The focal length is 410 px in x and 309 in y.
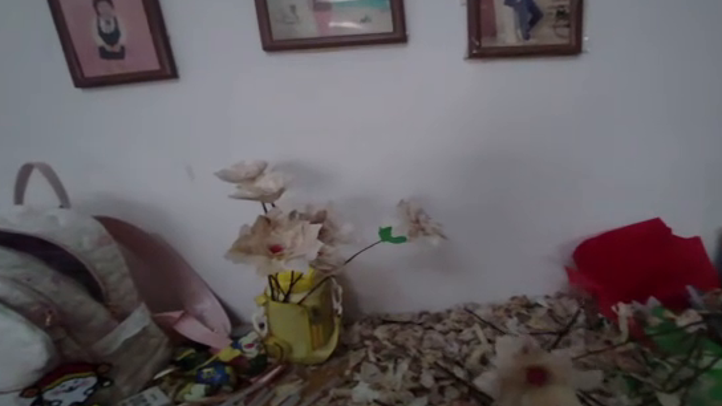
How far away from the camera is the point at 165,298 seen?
2.453 feet

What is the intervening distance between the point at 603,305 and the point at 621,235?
15.1cm

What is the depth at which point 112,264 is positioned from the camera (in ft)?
1.90

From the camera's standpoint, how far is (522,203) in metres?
0.61

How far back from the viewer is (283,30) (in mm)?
554

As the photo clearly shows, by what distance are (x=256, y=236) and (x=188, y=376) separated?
0.35 meters

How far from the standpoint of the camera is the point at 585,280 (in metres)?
0.53

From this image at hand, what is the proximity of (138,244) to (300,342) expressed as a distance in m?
0.33

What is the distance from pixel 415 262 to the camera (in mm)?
669

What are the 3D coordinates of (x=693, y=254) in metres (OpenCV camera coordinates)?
(0.503, 0.102, 0.597)

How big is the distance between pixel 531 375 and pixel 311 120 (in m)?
0.49

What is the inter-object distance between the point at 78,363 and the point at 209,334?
193 millimetres

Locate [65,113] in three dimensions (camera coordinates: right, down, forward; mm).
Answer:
(-438, -183, 649)

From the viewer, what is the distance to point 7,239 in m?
0.56

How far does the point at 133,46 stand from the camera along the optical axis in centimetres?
59.7

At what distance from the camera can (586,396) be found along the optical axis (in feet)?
1.60

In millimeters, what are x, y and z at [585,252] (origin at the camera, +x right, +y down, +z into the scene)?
(331, 94, 594)

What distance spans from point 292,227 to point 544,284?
449 mm
